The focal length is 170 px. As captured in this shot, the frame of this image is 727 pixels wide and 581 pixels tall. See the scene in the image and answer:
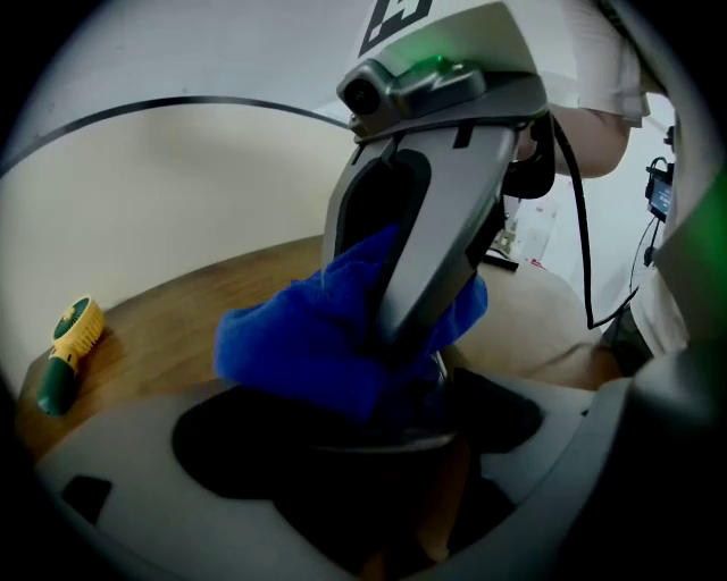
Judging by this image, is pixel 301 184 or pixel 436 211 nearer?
pixel 436 211

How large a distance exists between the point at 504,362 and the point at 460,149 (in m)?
0.158

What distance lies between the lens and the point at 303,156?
0.283m

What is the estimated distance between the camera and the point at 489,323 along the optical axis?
160 mm

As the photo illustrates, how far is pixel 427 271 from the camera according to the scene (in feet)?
0.217

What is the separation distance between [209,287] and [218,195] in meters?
0.150

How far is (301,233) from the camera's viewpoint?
357 mm

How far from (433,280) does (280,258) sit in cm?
26.7

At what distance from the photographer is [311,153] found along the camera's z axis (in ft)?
0.962

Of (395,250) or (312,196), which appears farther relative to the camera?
(312,196)

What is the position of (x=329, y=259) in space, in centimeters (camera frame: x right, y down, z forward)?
(-2.5, -2.0, 11.3)

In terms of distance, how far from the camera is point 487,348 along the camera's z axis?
0.131 m

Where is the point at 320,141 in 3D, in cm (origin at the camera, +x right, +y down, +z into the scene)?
(-9.9, -31.4, 29.3)

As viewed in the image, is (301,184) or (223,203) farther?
(301,184)

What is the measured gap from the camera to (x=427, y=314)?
0.252ft

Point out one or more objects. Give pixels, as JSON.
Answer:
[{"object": "cloth", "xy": [331, 340]}]

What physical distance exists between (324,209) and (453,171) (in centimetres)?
37.6

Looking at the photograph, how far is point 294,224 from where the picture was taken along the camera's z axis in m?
0.334
